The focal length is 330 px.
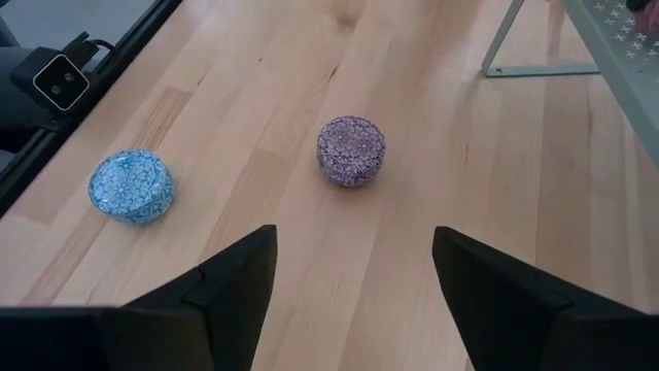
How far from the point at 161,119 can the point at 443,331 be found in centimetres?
33.8

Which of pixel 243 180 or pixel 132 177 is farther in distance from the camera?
pixel 243 180

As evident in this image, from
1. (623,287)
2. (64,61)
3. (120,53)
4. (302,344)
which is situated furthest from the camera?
(120,53)

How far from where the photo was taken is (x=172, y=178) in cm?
31.9

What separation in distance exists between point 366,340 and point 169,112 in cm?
29.8

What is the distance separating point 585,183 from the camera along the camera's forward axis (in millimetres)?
327

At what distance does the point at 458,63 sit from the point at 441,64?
0.071 feet

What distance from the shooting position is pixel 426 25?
16.71 inches

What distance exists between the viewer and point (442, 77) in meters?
0.385

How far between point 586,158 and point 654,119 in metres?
0.162

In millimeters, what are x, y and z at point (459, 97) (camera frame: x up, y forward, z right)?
(97, 373, 148)

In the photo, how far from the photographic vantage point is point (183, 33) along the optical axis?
41.1 centimetres

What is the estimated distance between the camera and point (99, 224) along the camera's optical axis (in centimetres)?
29.8

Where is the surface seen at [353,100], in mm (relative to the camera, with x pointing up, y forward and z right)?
(92, 368, 28)

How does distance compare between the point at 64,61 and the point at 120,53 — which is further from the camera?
the point at 120,53

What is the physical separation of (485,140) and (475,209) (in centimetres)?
8.2

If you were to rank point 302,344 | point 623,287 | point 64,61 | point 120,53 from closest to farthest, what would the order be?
point 302,344 → point 623,287 → point 64,61 → point 120,53

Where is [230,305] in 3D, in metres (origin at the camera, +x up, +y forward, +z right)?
(-0.025, 0.068, -0.020)

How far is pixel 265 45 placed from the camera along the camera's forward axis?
40.3 centimetres

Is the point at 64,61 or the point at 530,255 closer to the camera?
the point at 530,255

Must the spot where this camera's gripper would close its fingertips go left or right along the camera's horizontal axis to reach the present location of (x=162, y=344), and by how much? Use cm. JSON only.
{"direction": "left", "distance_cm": 3.3}

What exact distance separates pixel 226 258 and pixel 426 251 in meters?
0.244

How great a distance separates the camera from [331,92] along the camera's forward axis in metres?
0.373

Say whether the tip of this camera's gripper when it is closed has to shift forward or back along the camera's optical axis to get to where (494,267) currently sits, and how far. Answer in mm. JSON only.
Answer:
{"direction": "back", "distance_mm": 34}

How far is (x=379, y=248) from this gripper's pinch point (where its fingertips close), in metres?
0.191

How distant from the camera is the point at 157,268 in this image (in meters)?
0.281

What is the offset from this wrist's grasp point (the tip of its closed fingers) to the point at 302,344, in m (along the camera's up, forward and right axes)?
(-0.106, 0.149, -0.031)
